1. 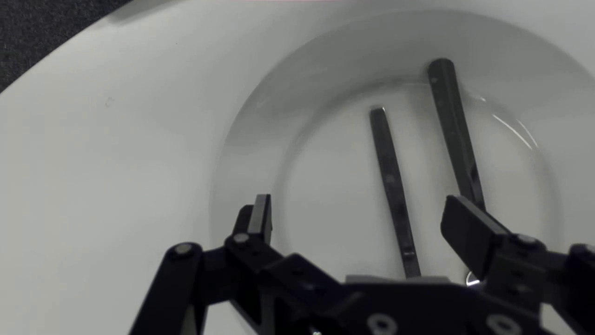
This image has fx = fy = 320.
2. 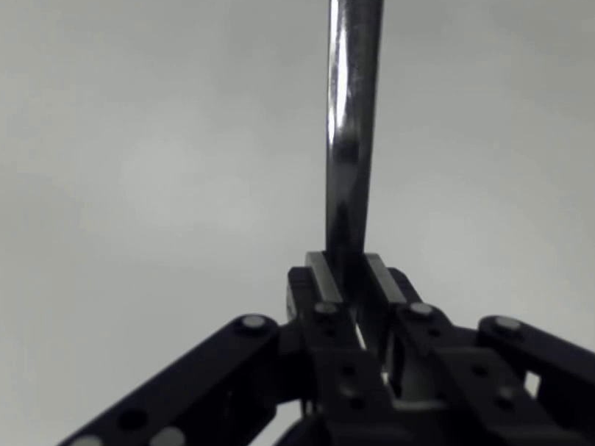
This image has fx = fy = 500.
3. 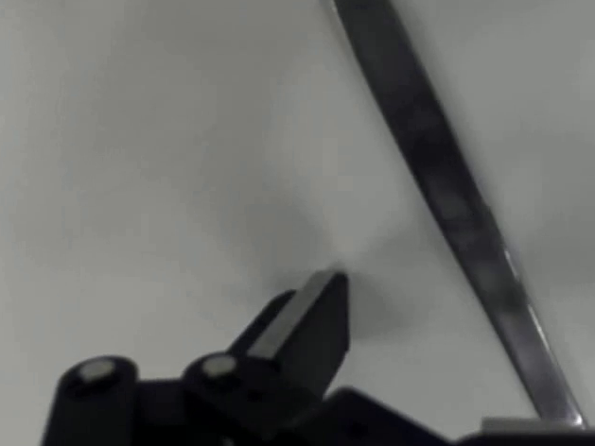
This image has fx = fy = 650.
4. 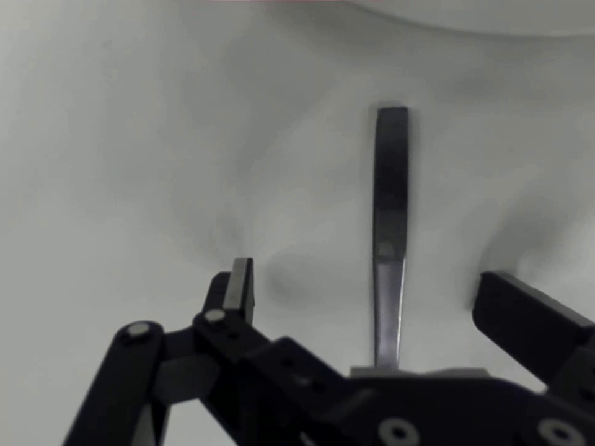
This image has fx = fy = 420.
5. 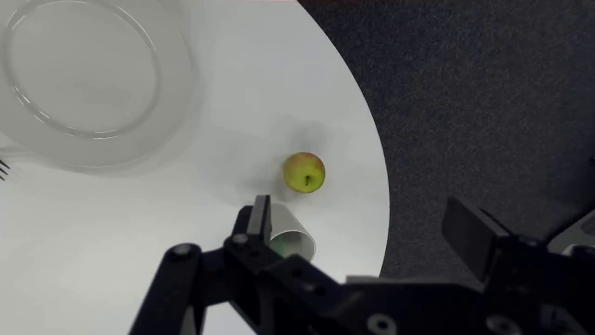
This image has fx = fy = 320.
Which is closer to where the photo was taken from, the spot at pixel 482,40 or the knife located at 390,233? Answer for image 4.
spot at pixel 482,40
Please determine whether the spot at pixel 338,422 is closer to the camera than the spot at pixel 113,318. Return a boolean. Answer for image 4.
True
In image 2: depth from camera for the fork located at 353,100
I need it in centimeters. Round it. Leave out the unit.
15
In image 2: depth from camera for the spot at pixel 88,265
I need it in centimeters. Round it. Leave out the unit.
28
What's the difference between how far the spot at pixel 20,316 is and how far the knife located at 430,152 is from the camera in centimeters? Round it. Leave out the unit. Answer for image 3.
4
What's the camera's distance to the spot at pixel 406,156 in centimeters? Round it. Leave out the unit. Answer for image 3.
13
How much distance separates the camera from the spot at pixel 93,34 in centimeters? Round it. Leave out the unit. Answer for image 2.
19
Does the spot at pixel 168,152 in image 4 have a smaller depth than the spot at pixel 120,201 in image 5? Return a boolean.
True
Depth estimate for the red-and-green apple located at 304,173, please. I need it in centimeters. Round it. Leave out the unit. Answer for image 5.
50
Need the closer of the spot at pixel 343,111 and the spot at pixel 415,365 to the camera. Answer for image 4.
spot at pixel 343,111
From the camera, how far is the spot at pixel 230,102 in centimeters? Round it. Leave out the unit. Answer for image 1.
23
